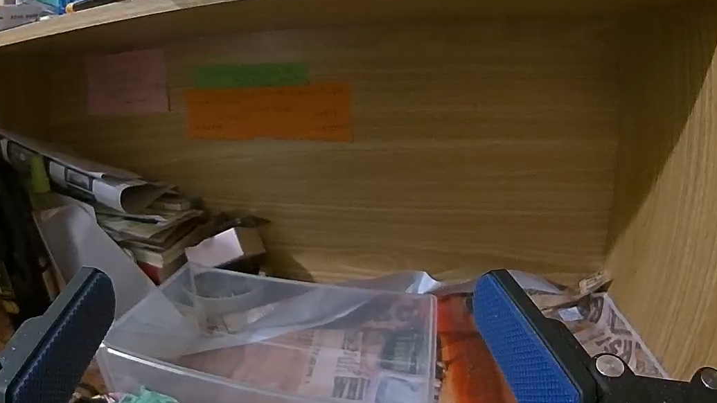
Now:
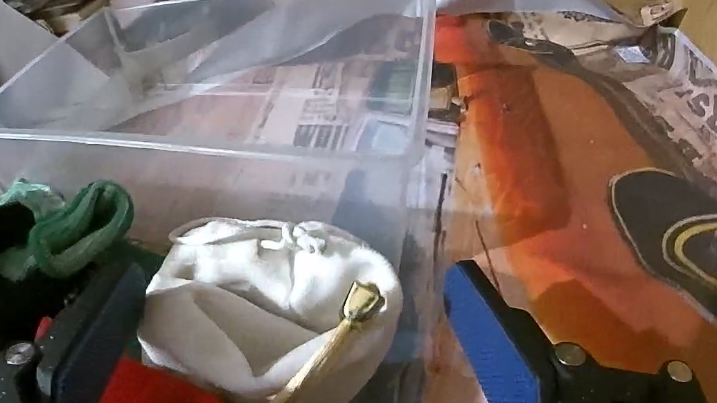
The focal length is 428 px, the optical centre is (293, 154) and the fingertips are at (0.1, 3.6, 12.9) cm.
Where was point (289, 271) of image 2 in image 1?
out of view
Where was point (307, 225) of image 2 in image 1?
out of view
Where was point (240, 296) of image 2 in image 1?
out of view
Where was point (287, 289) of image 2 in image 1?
out of view
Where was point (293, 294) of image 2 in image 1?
out of view
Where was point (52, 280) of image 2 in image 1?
out of view
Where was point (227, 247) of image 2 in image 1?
out of view
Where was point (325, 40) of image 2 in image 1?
[349, 311]
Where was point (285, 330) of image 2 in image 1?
out of view
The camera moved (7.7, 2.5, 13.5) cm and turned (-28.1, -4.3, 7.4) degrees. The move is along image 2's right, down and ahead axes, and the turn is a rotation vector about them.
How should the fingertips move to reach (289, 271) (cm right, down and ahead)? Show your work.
Same point in image 1: out of view, so can't triangulate
Depth by eye ≈ 12.2 cm
Right of the camera = (x - centre x) * depth / focal length = (289 - 293) * 12.2 / 428 = -0.1 cm
Down from the camera = (y - centre y) * depth / focal length = (271 - 154) * 12.2 / 428 = 3.3 cm
Offset = (right, down, depth) - fingertips = (-0.1, 3.3, 12.2) - (0.1, 3.6, 12.9) = (-0.2, -0.3, -0.7) cm
If I closed now, would that point be between the fingertips? yes
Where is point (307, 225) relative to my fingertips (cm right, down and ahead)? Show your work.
Same point in image 1: out of view, so can't triangulate
Depth by eye ≈ 12.9 cm
Right of the camera = (x - centre x) * depth / focal length = (307 - 293) * 12.9 / 428 = 0.4 cm
Down from the camera = (y - centre y) * depth / focal length = (225 - 154) * 12.9 / 428 = 2.1 cm
Offset = (right, down, depth) - fingertips = (0.4, 2.1, 12.9) - (0.1, 3.6, 12.9) = (0.3, -1.5, 0.0) cm
If I closed now, would that point be between the fingertips? maybe
